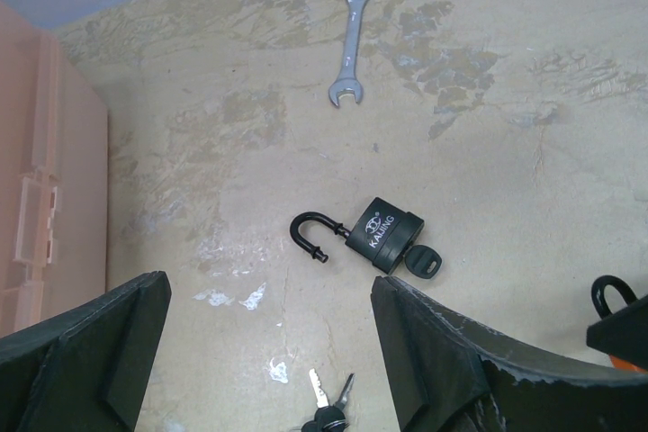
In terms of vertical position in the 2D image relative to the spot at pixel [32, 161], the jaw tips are further down.
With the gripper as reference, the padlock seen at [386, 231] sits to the right.
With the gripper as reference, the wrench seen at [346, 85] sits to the right.
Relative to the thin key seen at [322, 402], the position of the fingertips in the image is higher.
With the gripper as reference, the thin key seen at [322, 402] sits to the right.
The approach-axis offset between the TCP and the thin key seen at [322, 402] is 2.0 cm.
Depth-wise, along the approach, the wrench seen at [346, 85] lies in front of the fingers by 30.2 cm.
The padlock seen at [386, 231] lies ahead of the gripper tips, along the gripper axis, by 13.3 cm.
